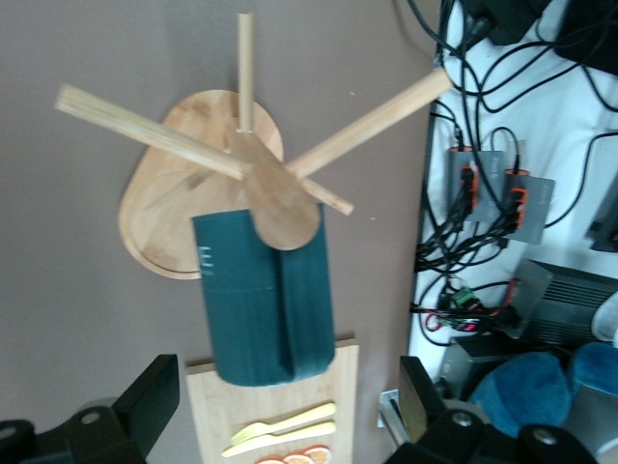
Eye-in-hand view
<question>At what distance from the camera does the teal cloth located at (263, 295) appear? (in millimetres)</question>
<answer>about 186mm</answer>
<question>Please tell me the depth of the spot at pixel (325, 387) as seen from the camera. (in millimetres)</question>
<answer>about 554mm</answer>
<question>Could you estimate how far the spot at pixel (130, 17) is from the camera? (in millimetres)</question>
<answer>about 338mm</answer>
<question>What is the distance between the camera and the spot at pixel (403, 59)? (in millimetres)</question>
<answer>about 417mm</answer>
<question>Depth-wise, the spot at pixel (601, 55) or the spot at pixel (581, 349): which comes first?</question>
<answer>the spot at pixel (601, 55)</answer>
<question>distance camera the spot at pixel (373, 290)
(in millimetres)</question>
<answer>about 529mm</answer>
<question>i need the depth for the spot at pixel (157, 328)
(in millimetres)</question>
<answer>about 464mm</answer>
